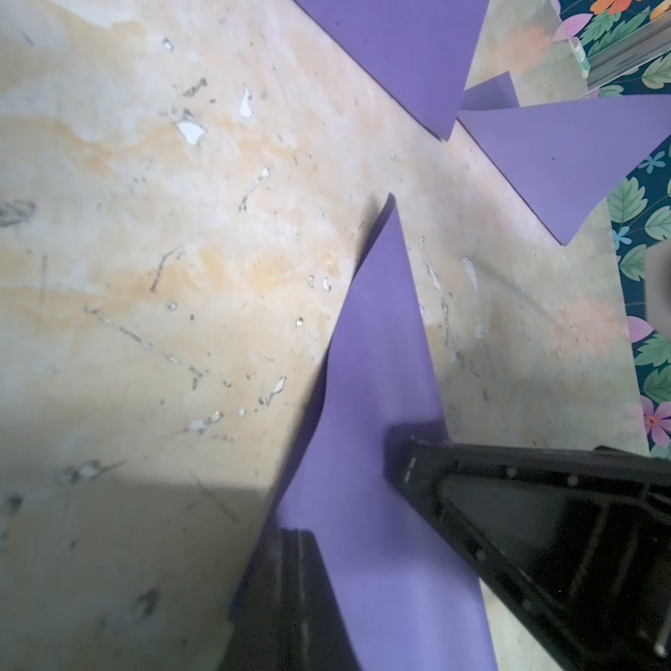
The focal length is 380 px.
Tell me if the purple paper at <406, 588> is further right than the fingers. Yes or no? Yes.
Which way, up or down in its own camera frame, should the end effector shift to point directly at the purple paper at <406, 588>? down
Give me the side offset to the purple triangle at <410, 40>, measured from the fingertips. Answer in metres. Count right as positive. 0.049
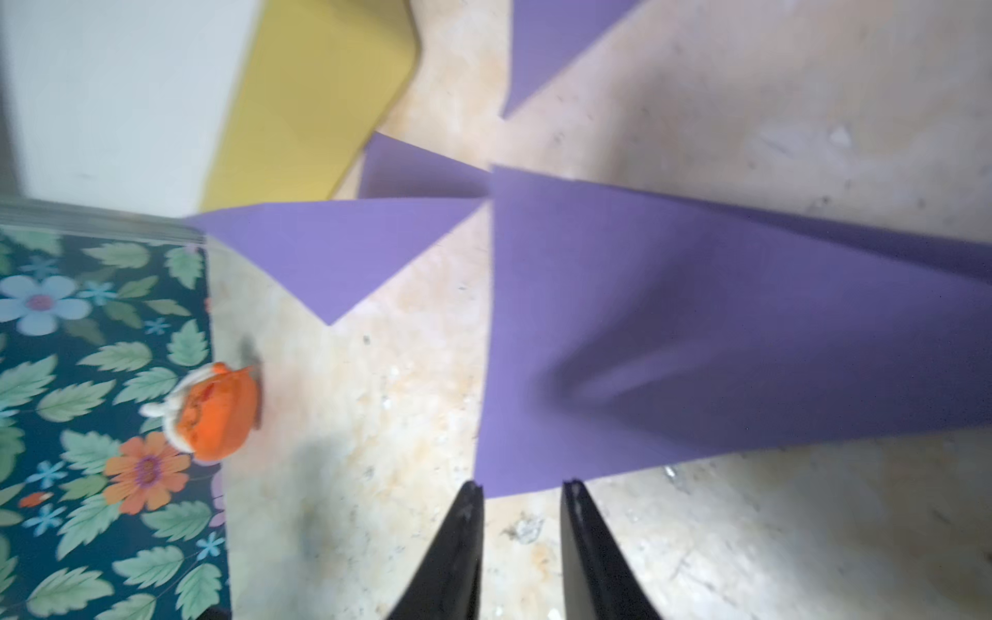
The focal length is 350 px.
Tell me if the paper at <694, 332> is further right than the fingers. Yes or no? Yes.
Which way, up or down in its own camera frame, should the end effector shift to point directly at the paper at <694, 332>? up
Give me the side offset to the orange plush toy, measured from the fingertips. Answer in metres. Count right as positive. -0.314
